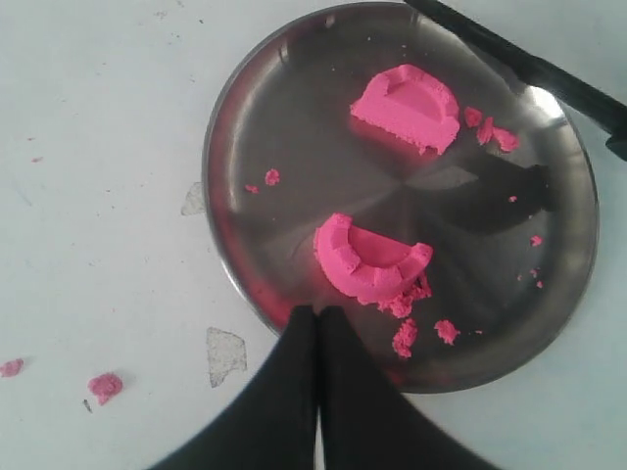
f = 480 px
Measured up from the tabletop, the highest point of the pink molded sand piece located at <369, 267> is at 25 millimetres.
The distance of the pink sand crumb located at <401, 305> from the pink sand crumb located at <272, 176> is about 114 millimetres.
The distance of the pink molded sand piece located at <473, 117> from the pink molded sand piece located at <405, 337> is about 166 millimetres.
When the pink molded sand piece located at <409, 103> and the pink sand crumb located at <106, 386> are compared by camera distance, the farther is the pink molded sand piece.
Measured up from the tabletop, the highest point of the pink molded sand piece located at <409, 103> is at 22 millimetres.
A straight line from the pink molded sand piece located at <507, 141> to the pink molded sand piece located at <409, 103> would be 82 millimetres long.
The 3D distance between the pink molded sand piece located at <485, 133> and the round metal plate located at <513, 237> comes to 77 millimetres.
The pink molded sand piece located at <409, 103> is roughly 69 millimetres across.
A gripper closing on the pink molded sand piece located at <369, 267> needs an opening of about 41 millimetres.
